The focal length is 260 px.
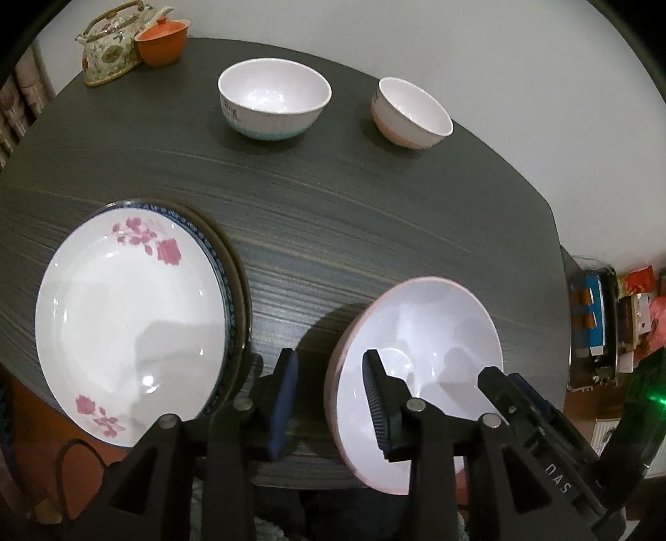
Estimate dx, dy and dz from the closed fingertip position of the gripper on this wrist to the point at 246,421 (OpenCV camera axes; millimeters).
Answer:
(-26, 9, -61)

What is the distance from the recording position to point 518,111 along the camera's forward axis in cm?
29.5

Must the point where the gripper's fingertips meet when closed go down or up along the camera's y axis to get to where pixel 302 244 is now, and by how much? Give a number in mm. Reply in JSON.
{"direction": "up", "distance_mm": 67}

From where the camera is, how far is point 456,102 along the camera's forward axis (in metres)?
0.332

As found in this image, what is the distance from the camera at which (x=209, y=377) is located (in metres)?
0.143

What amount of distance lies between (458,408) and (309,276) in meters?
0.170

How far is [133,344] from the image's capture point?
13.8 cm

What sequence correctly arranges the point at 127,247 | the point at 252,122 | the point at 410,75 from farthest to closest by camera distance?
the point at 410,75, the point at 252,122, the point at 127,247

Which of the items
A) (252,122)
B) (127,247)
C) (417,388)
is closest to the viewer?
(127,247)

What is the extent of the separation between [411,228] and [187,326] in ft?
0.748

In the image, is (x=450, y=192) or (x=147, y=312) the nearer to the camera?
(x=147, y=312)

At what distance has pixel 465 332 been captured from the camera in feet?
0.579

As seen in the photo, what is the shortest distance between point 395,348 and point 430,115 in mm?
306

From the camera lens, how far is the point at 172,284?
5.93 inches

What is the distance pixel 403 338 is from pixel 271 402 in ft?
0.454

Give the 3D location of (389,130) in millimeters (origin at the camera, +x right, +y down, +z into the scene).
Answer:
(69, -176, 253)

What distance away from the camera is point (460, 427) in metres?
0.069

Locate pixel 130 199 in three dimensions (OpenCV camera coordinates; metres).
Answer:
(-0.177, -0.073, 0.166)

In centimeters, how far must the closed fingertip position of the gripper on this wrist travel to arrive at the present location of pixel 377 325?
6.1

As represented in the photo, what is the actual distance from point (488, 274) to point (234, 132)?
345 mm

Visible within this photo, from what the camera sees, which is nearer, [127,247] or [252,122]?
[127,247]

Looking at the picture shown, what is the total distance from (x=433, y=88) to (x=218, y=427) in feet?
1.657

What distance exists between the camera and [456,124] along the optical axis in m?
0.375

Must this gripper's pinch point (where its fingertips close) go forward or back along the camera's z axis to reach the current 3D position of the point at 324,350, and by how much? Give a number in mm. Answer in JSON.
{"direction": "forward", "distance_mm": 66}

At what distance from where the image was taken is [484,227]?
31.3 cm

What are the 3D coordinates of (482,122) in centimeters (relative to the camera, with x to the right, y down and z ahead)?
(29.0, -30.5, 35.4)

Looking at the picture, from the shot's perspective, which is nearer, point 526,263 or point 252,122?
point 252,122
